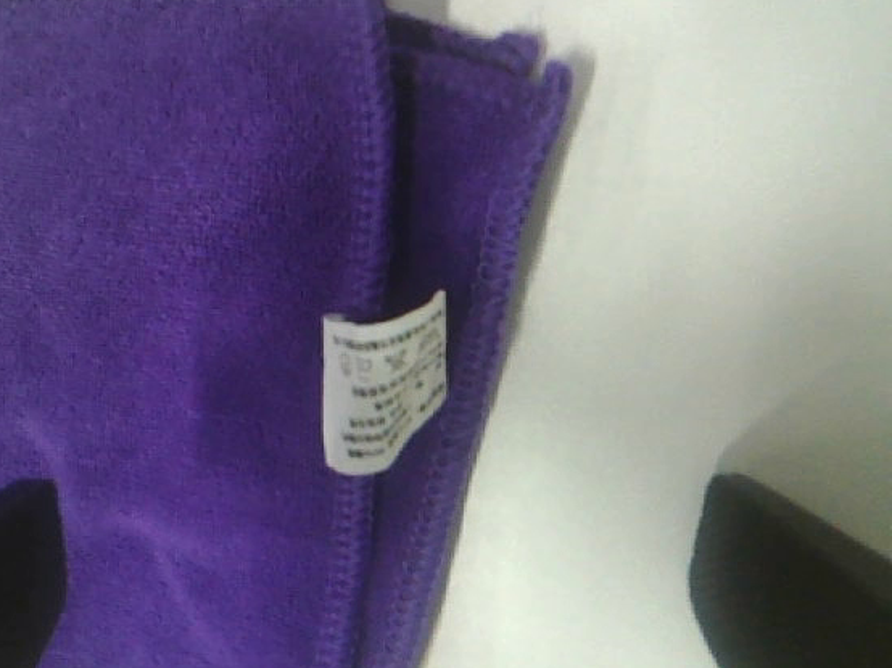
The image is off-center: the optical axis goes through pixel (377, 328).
> Compute the offset of the tag from the fingertips (where they meet when closed) in the camera frame, x right, y down, z forward, in cm.
(0.1, -2.2, 0.6)
